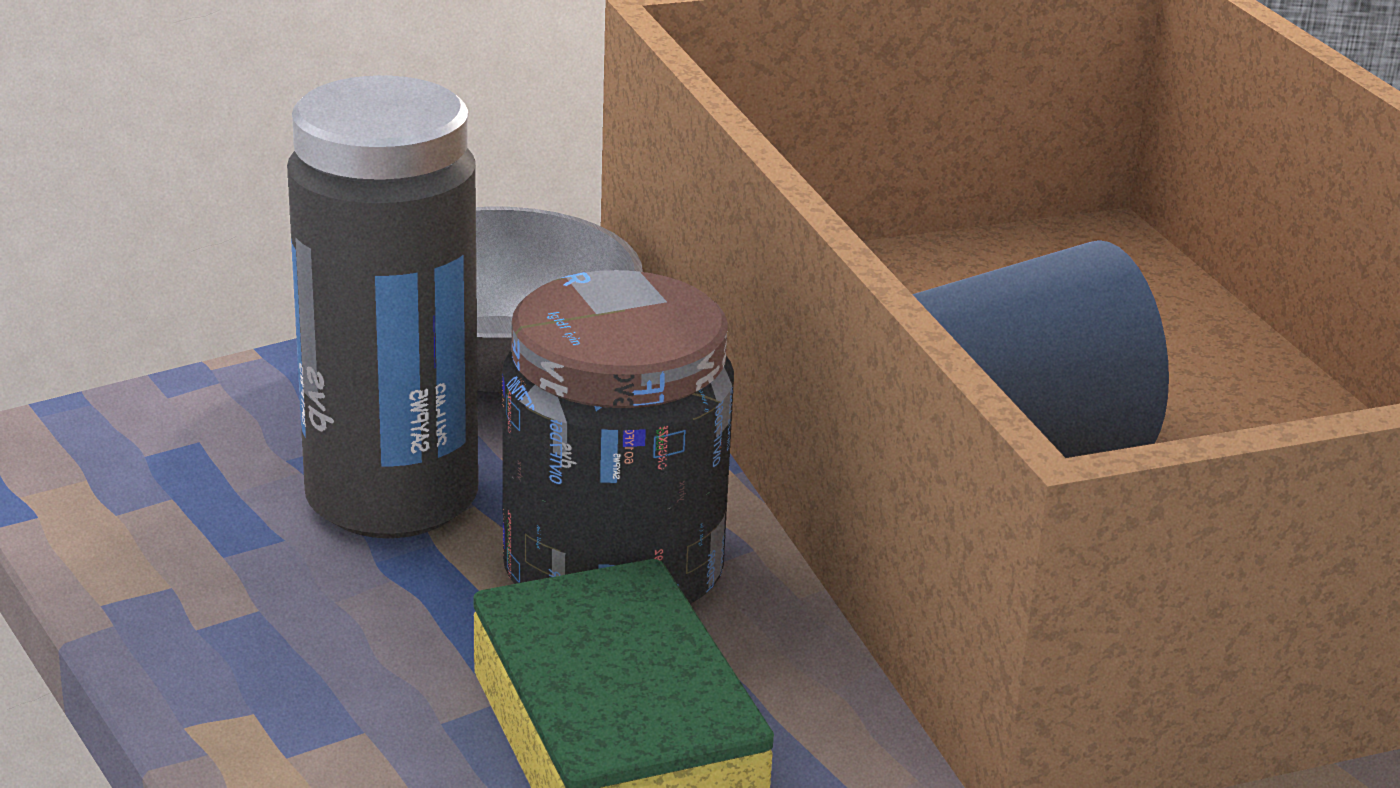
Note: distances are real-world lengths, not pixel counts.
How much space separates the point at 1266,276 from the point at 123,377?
0.659 metres

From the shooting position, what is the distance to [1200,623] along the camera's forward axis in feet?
2.122

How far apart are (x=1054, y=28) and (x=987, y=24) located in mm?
33

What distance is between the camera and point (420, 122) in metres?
0.719

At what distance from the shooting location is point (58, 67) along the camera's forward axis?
3.879 ft

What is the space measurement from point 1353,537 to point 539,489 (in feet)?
0.813

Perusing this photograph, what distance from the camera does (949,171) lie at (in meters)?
0.992

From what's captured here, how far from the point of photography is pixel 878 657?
73.0cm

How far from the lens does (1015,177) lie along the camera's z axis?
3.301ft

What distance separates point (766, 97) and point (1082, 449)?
227 millimetres

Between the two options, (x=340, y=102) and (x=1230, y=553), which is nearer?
(x=1230, y=553)

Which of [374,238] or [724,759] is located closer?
[724,759]

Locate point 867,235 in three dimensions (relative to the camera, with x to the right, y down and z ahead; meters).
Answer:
(0.073, -0.069, 0.994)

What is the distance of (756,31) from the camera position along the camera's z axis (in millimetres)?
926

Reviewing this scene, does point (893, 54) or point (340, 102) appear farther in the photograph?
point (893, 54)

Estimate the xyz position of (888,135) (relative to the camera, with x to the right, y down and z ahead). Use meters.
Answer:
(0.080, -0.110, 0.973)

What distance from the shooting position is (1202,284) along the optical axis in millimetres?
971
